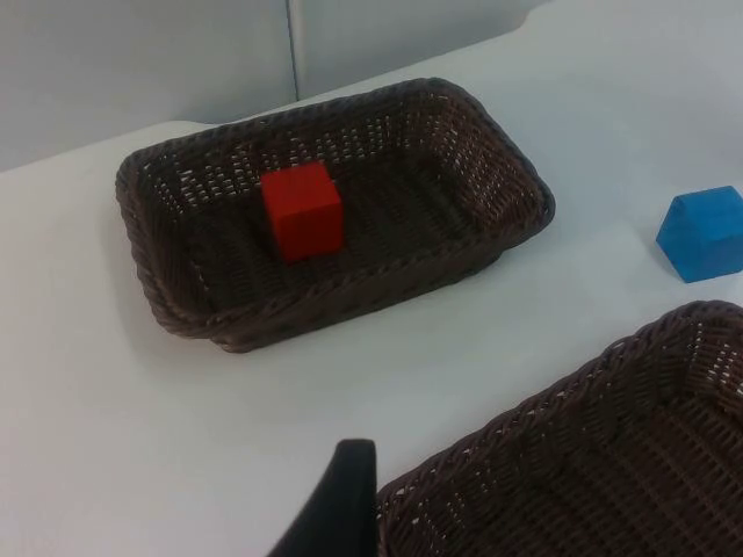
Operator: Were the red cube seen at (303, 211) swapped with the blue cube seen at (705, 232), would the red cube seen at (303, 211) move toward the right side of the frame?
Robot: yes
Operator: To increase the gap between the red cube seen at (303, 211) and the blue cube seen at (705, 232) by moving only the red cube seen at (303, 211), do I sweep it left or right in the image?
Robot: left
